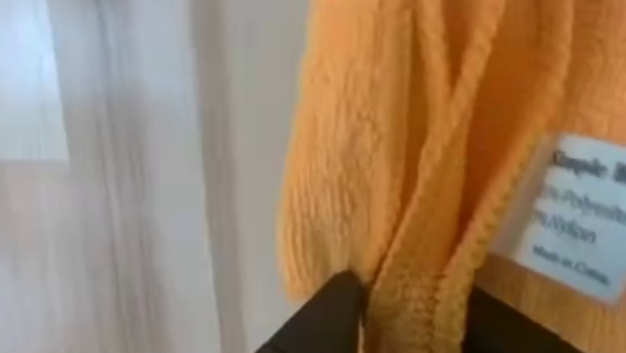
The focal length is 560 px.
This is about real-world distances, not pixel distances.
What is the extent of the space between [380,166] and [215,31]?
59 mm

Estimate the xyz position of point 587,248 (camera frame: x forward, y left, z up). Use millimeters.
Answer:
(108, -55, -14)

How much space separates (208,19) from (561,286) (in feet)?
0.33

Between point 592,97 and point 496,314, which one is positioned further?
point 592,97

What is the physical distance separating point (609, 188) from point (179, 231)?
0.10 metres

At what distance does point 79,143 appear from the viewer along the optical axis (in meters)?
0.16

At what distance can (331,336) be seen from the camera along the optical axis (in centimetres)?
7.5

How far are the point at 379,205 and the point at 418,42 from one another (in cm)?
3.1

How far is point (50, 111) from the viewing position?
6.36 inches

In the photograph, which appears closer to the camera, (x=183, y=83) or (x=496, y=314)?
(x=496, y=314)

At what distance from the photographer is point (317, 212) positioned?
0.365ft

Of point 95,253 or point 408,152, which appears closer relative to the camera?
point 408,152

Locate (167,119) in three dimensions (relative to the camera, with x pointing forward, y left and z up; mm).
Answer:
(147, 37, 15)

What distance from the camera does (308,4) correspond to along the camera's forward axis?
0.13 meters

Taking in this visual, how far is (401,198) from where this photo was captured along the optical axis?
4.08 inches

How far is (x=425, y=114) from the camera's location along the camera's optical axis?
10.4cm

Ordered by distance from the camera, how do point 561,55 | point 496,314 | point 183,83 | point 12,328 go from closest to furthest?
1. point 496,314
2. point 561,55
3. point 183,83
4. point 12,328

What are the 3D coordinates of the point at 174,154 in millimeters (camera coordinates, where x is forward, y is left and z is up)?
(148, 36, 6)

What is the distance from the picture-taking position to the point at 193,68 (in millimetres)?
141

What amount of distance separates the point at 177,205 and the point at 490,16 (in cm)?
9.2

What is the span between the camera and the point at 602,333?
0.11 meters

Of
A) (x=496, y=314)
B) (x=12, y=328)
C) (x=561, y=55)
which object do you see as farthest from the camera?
(x=12, y=328)
